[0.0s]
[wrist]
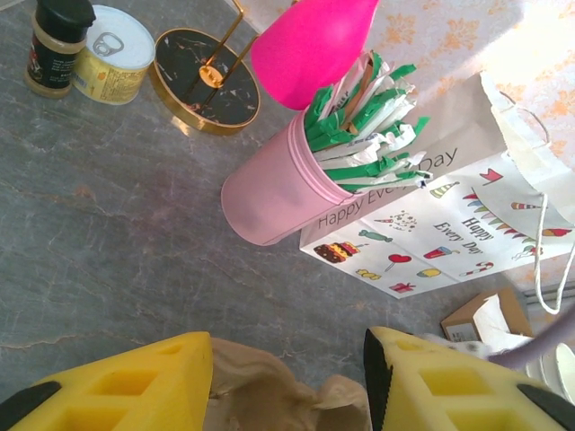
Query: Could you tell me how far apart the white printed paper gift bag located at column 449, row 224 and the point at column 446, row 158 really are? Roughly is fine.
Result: They're about 86 mm apart.
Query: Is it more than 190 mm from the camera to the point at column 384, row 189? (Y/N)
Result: Y.
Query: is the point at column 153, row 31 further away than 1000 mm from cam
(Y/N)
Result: N.
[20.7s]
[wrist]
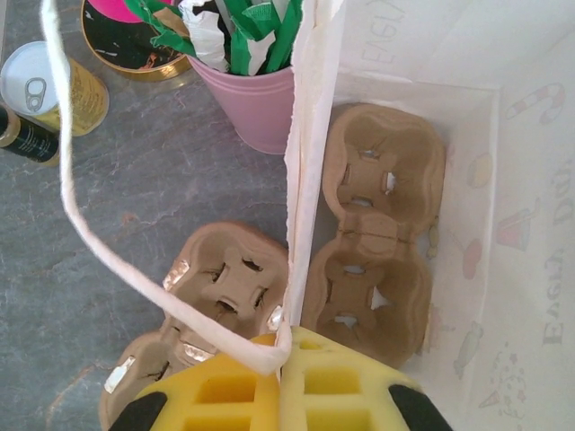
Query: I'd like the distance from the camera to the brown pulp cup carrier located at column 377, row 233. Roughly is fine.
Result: Roughly 240 mm.
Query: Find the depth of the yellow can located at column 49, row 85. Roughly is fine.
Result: It's roughly 338 mm from the lens.
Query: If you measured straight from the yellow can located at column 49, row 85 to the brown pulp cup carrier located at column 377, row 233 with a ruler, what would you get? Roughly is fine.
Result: I'd say 336 mm.
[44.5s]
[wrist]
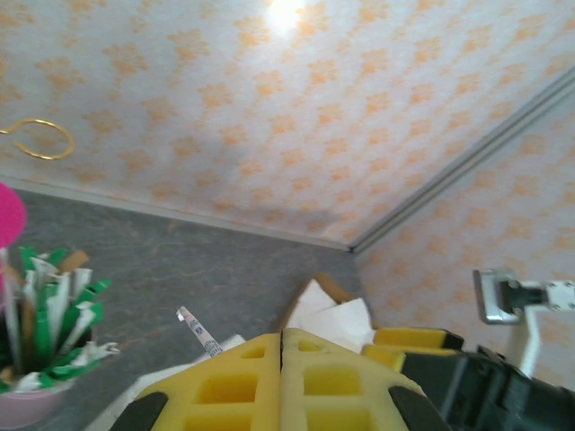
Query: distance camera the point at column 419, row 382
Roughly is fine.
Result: Somewhere near 220 mm.
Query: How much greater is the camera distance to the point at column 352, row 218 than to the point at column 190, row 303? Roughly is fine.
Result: It's 343 mm farther away.
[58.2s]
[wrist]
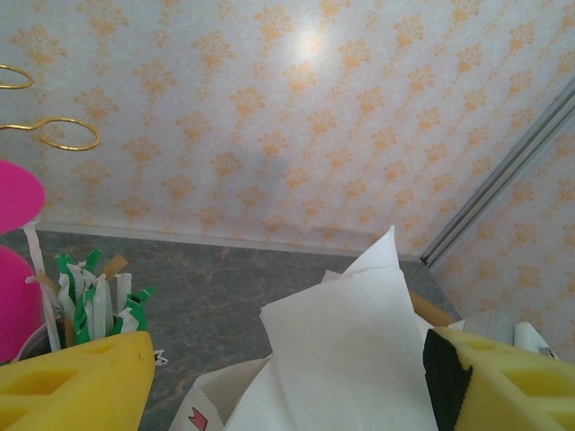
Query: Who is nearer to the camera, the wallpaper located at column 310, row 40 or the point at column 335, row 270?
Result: Going with the wallpaper located at column 310, row 40.
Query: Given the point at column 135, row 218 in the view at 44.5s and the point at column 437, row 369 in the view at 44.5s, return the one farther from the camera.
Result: The point at column 135, row 218 in the view at 44.5s.
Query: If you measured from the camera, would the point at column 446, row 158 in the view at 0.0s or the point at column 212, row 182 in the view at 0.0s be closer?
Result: The point at column 446, row 158 in the view at 0.0s, it seems.
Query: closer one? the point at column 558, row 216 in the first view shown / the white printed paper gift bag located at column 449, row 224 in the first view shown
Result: The point at column 558, row 216 in the first view shown is nearer the lens.
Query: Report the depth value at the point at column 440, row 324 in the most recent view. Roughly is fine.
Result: 716 mm from the camera.
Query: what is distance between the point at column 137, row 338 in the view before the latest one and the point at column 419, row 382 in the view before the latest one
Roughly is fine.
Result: Roughly 483 mm.
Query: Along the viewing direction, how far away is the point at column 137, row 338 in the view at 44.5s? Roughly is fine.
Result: 569 mm from the camera.
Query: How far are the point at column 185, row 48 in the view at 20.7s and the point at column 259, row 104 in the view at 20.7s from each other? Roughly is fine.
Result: Just about 69 mm.
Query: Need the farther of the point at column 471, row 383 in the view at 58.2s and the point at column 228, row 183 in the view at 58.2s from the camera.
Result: the point at column 228, row 183 in the view at 58.2s
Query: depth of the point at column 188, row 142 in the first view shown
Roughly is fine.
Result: That's 433 mm.
